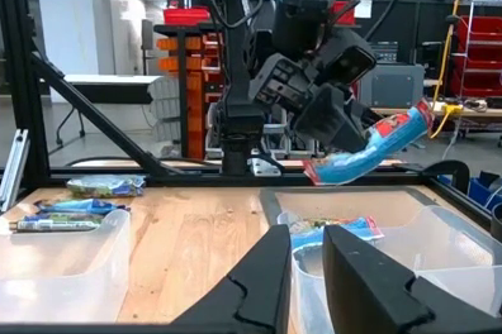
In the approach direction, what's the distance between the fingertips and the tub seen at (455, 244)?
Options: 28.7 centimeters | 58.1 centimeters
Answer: 28.7 centimeters
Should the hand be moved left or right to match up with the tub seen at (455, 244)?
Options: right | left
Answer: right
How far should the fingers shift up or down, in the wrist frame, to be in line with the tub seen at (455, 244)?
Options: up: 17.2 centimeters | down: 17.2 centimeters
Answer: down: 17.2 centimeters
